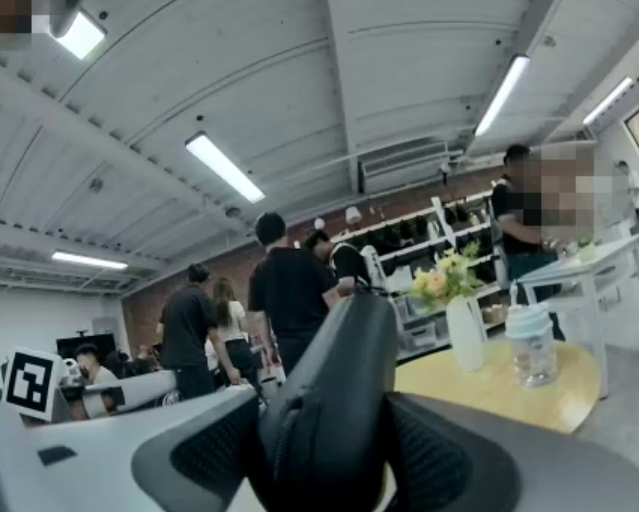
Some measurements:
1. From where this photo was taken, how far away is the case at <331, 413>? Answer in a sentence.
That's 0.07 meters.
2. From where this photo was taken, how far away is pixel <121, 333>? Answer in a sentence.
That's 3.95 meters.
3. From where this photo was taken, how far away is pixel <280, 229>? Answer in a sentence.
That's 1.46 meters.
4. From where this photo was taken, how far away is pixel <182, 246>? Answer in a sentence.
That's 4.06 meters.
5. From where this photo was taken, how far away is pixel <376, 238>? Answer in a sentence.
That's 2.93 meters.
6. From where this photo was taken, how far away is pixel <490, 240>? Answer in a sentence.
That's 2.70 meters.
